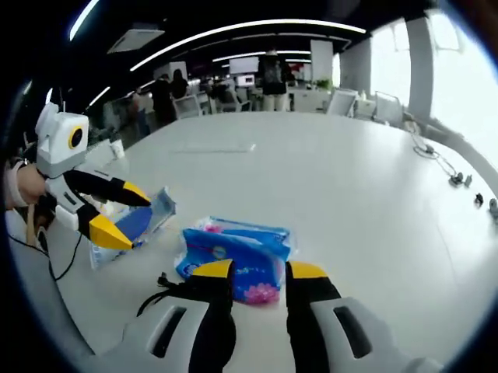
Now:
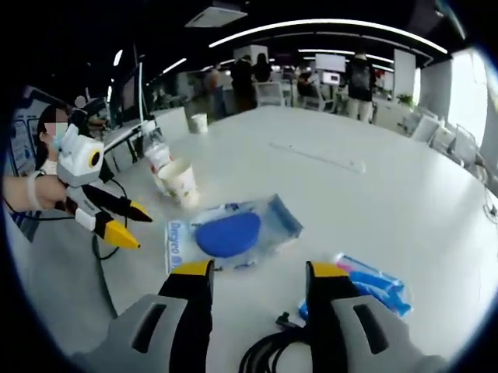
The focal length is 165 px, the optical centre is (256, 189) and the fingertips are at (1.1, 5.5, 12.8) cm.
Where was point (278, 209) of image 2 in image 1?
[163, 198]
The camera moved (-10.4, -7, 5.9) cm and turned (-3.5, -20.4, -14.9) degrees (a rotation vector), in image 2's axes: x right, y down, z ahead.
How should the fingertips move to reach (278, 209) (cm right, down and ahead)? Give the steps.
Match in image 1: (163, 198)
Lens distortion: too large to triangulate
Depth by eye ≈ 27.1 cm
Right of the camera = (x − centre x) × depth ÷ focal length = (278 − 256) × 27.1 ÷ 165 = 3.6 cm
Down from the camera = (y − centre y) × depth ÷ focal length = (209 − 189) × 27.1 ÷ 165 = 3.3 cm
From the fingertips = (right, down, depth) − fingertips = (3.6, 3.3, 27.1) − (1.1, 5.5, 12.8) = (2.5, -2.2, 14.3) cm
Would closing now pinch that exact spot? no
